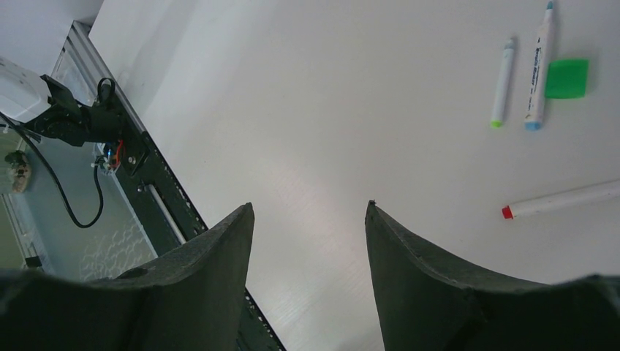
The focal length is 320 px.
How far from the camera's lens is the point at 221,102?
0.475 meters

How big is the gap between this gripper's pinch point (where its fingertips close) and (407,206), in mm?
215

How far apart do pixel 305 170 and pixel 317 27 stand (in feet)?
0.590

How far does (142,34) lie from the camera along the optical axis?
57.5 centimetres

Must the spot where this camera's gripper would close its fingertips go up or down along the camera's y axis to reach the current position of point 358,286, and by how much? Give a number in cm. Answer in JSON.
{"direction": "down", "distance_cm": 11.1}

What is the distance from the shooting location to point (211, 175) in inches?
19.02

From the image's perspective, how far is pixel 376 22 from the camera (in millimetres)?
355

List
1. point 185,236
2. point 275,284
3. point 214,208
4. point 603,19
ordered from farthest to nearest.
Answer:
point 185,236 > point 214,208 > point 275,284 > point 603,19

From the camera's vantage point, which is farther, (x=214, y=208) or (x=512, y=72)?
(x=214, y=208)

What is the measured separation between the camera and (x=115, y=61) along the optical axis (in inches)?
24.29

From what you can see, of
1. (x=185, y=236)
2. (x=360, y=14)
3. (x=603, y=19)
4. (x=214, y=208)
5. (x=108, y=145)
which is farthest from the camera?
(x=108, y=145)

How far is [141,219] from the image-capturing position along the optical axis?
56.4 centimetres

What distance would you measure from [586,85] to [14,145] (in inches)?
44.57

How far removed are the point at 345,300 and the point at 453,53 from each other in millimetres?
295

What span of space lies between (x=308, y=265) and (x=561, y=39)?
1.134 ft

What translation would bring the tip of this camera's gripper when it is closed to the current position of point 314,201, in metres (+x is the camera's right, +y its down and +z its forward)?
(0.003, 0.015, 0.245)

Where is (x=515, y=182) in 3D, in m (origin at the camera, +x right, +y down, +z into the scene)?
(0.188, 0.006, 0.289)

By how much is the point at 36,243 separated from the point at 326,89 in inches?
33.63

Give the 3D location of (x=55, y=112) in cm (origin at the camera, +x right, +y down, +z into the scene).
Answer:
(-39.0, -9.5, 47.3)

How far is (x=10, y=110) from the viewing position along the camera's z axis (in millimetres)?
435

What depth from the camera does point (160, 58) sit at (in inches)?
21.59

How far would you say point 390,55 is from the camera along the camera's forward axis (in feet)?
1.139

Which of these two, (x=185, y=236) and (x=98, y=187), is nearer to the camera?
(x=185, y=236)

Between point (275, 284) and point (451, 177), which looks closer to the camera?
point (451, 177)

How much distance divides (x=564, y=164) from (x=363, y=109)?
196 mm

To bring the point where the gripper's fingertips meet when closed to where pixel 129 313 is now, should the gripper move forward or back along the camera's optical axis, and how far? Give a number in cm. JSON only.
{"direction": "back", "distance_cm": 10.1}

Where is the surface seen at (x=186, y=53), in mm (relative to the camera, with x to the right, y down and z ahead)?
(-206, -200, 514)
